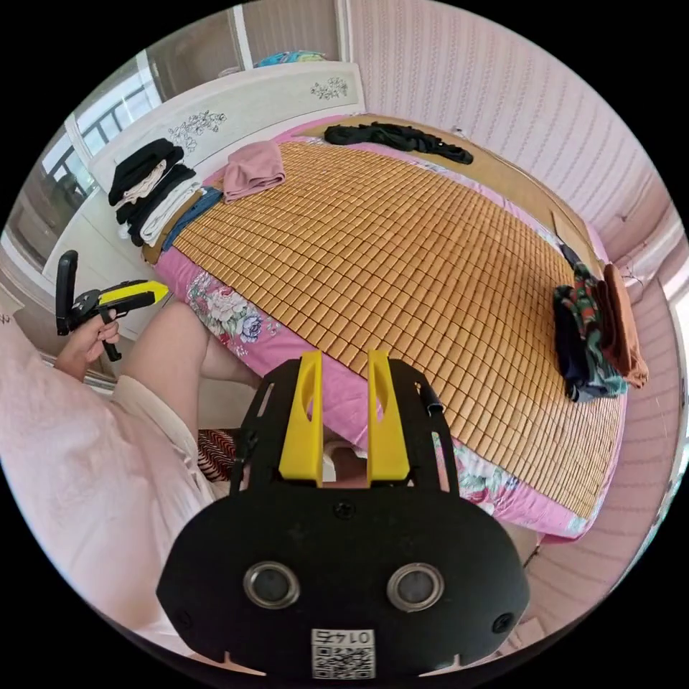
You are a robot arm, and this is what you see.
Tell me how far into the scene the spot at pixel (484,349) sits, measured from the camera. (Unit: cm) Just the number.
32

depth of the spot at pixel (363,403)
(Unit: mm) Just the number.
310

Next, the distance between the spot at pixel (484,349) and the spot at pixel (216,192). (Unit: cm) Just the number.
90

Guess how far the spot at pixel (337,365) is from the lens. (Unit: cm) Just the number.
33

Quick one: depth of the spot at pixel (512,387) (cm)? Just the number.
30

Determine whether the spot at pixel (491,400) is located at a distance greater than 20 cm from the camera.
yes

